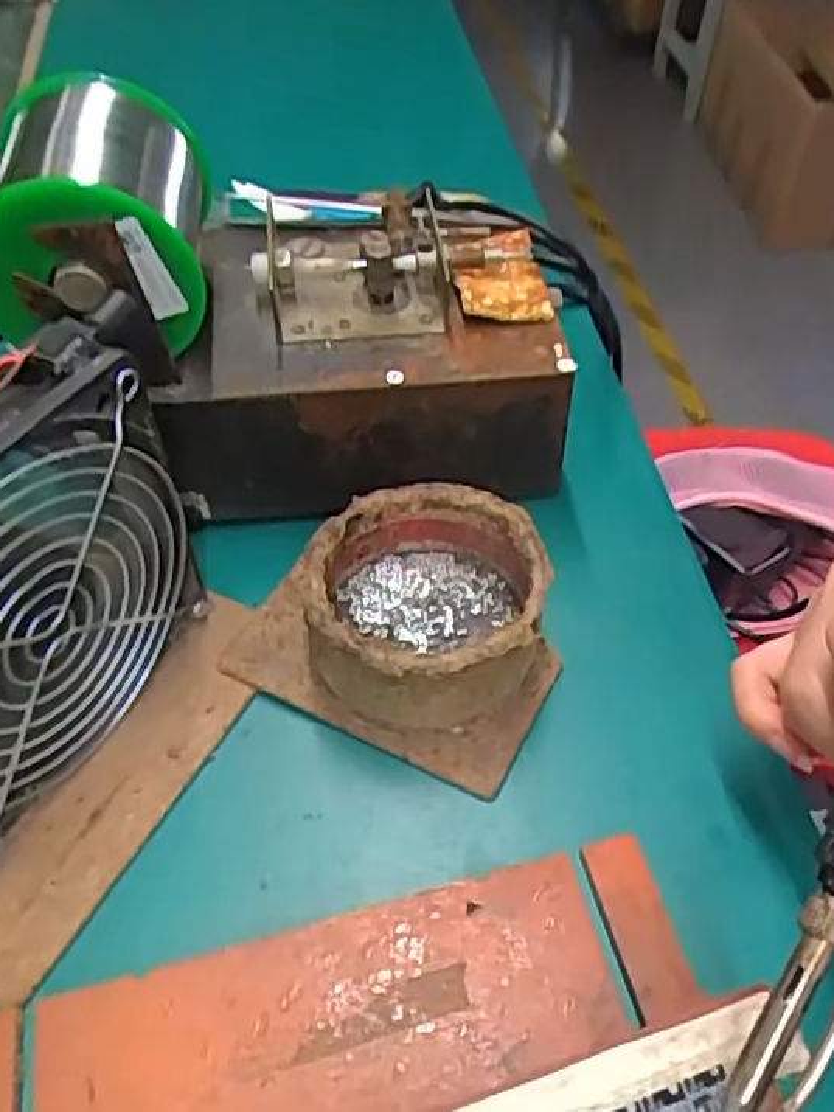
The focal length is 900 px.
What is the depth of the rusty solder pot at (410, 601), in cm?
31.9
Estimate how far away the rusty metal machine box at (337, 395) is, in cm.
37.1
